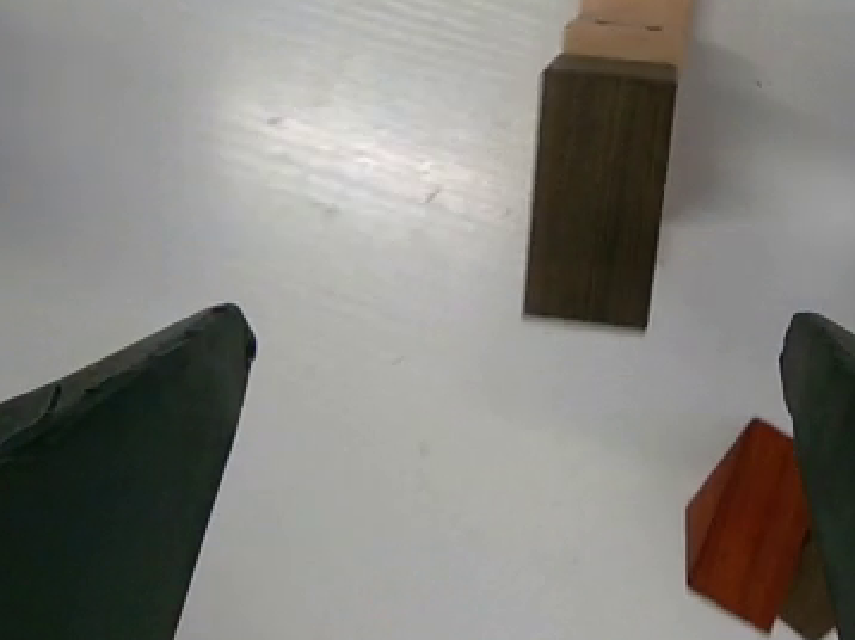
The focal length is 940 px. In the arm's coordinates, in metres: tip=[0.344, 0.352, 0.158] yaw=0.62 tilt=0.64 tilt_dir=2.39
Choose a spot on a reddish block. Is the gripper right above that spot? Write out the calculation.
Reddish block: at (746, 524)
Where the gripper would land: (567, 224)
Error right in the picture ≈ 0.049 m
Error up in the picture ≈ -0.107 m
Picture right, in the arm's axes = (cos(yaw), sin(yaw)) = (cos(0.62), sin(0.62)) = (0.814, 0.581)
Picture up, in the arm's axes = (-sin(yaw), cos(yaw)) = (-0.581, 0.814)
Move = error right * picture right + error up * picture up = 0.049 * (0.814, 0.581) + (-0.107) * (-0.581, 0.814) = (0.102, -0.059) m
New position = tip + move = (0.344, 0.352) + (0.102, -0.059) = (0.446, 0.293) m
Length of the move = sqrt(0.102^2 + (-0.059)^2) = 0.118 m
Lined up (within 0.02 m)? 0.118 >= 0.02, so no
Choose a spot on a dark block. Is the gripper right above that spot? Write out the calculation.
Dark block: at (808, 602)
Where the gripper would land: (567, 224)
Error right in the picture ≈ 0.071 m
Error up in the picture ≈ -0.140 m
Picture right, in the arm's axes = (cos(yaw), sin(yaw)) = (cos(0.62), sin(0.62)) = (0.814, 0.581)
Picture up, in the arm's axes = (-sin(yaw), cos(yaw)) = (-0.581, 0.814)
Move = error right * picture right + error up * picture up = 0.071 * (0.814, 0.581) + (-0.140) * (-0.581, 0.814) = (0.139, -0.073) m
New position = tip + move = (0.344, 0.352) + (0.139, -0.073) = (0.483, 0.279) m
Length of the move = sqrt(0.139^2 + (-0.073)^2) = 0.157 m
Lined up (within 0.02 m)? 0.157 >= 0.02, so no
